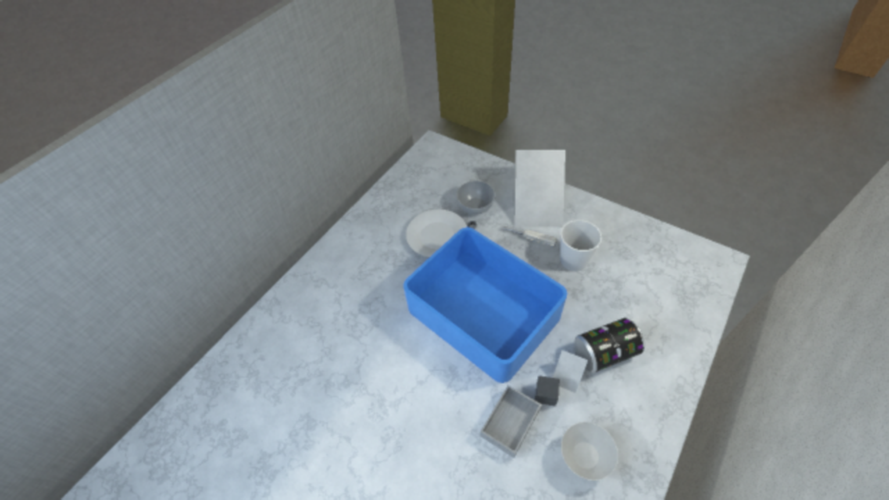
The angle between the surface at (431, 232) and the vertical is 89 degrees.
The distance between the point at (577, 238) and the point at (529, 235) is 4.2 inches.
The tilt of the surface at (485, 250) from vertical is 1 degree.
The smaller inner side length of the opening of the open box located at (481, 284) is 7.6 inches.
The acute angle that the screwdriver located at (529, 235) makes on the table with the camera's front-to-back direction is 63 degrees.
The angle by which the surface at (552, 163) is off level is 43 degrees.
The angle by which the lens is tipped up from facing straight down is 37 degrees.
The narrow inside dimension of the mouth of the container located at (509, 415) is 2.5 inches.
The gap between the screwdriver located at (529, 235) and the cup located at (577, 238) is 0.8 inches.
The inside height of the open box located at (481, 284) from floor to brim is 3.3 inches.
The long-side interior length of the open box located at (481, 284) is 10.0 inches.
